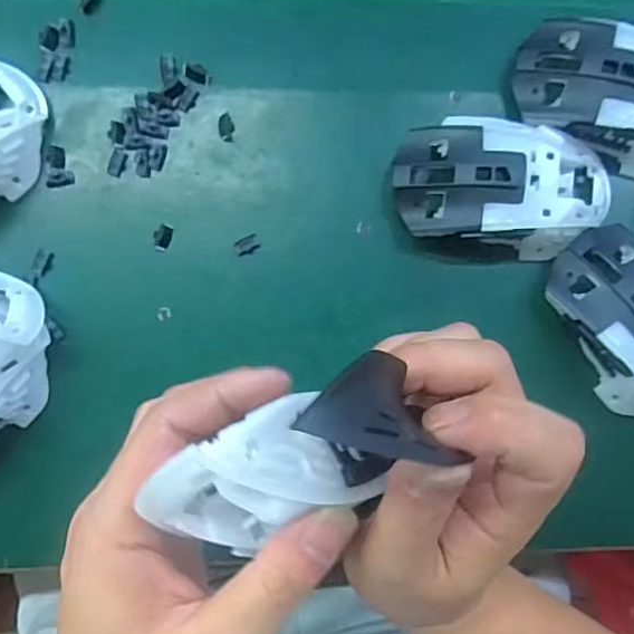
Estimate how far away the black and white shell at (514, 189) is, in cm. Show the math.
Edges: (393, 162), (608, 211)
Real size ≈ 11.4 cm
Size in the image = √((608 - 393)² + (211 - 162)²) = 221 px
Focal length ≈ 630 px
Depth = focal length × real size / size in the image = 630 × 11.4 / 221 = 32.5 cm
